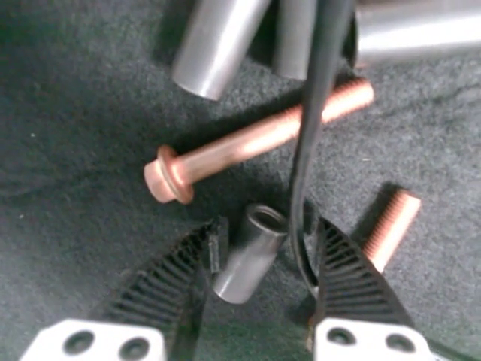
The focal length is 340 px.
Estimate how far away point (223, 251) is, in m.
0.12
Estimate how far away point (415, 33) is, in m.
0.10
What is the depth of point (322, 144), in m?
0.13
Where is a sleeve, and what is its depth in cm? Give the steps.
Position in the image: (249, 262)
Edge pixels: (233, 247), (271, 265)
Span in pixels = sqrt((271 - 233)^2 + (265 - 247)^2) = 42 px
Physical span: about 1.6 cm
Depth = focal length * physical span / span in pixels = 340 * 1.6 / 42 = 13.0 cm
